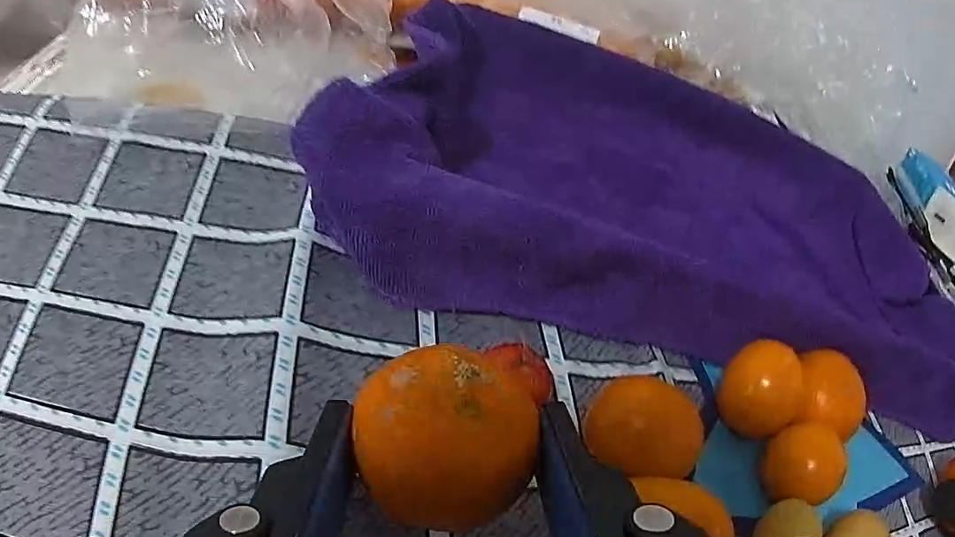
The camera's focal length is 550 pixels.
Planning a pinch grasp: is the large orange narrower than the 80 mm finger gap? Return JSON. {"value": true}
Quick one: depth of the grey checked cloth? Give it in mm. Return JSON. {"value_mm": 123}
